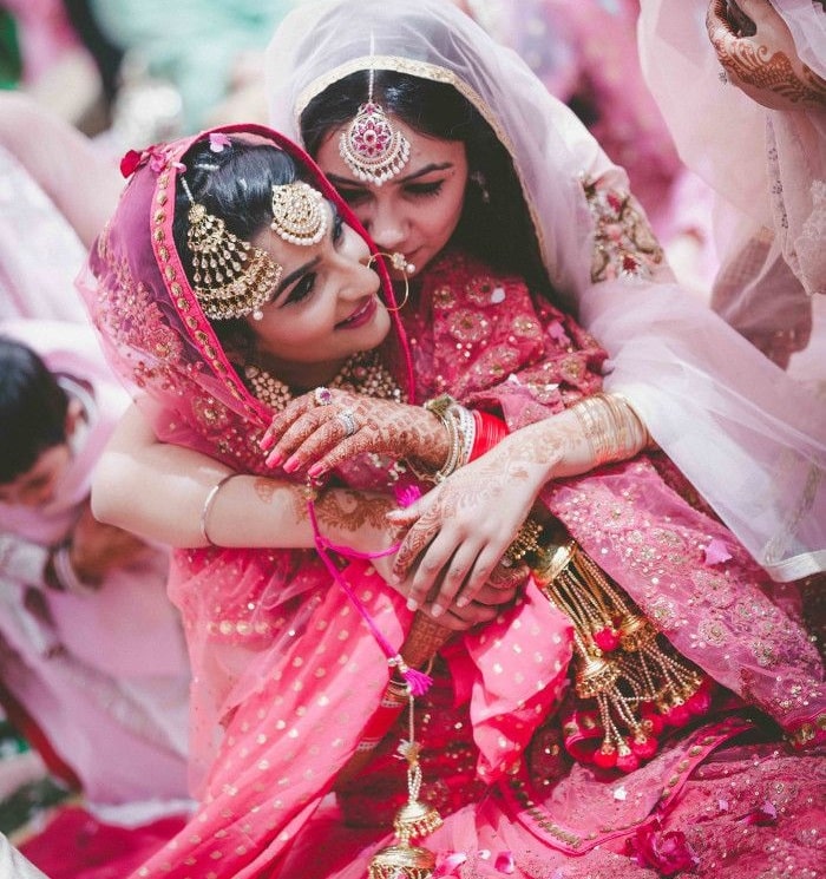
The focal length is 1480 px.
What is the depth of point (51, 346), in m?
1.65
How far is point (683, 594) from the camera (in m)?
1.24
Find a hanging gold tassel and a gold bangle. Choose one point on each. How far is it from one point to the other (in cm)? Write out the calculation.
Hanging gold tassel: pixel (617, 658), depth ≈ 128.2 cm
Gold bangle: pixel (211, 504), depth ≈ 128.5 cm
Difference across the image ≈ 37.6 cm
Depth difference = 128.5 - 128.2 = 0.3 cm
Straight-line distance = sqrt(difference across the image^2 + depth difference^2) = sqrt(37.6^2 + 0.3^2) = 37.6 cm
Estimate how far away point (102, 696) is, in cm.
178.7
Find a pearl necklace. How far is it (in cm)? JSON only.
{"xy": [346, 380], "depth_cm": 134.7}
